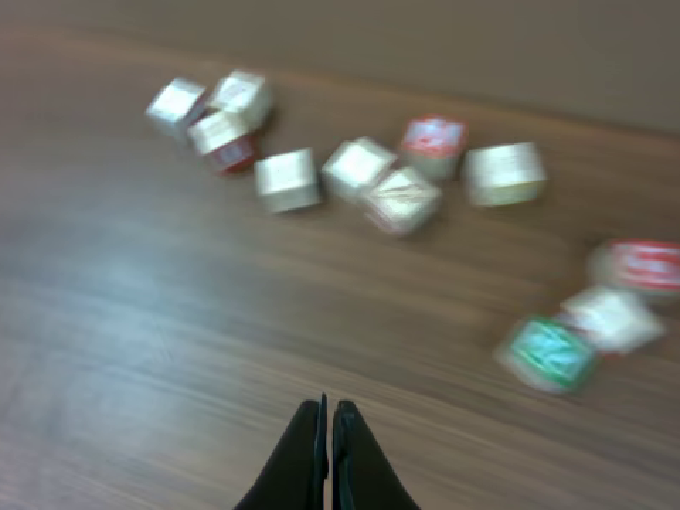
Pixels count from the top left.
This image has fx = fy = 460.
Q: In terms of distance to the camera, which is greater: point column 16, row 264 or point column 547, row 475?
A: point column 16, row 264
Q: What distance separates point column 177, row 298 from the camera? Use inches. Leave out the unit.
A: 12.0
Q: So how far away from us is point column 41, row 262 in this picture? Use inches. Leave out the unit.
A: 12.7
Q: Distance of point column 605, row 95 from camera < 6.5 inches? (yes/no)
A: no
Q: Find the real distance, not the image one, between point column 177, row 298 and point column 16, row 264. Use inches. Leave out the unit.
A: 5.1
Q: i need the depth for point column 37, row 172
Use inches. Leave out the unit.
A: 13.8
